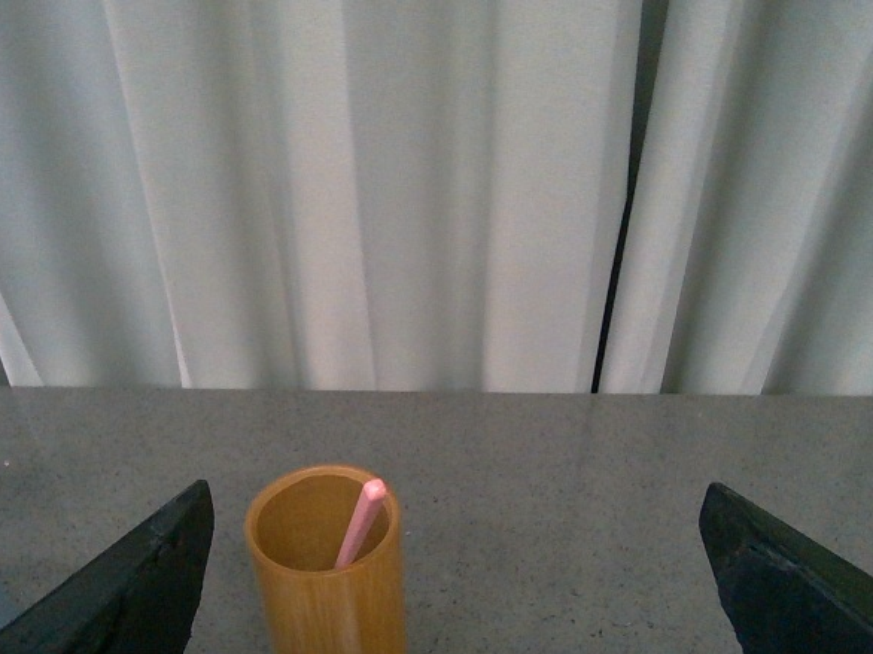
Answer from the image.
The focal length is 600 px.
I want to know how far the holder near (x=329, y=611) is from the camera. Don't use digits.
Twenty-eight centimetres.
alignment move for the holder? Don't use digits.
Left four centimetres, down seventeen centimetres.
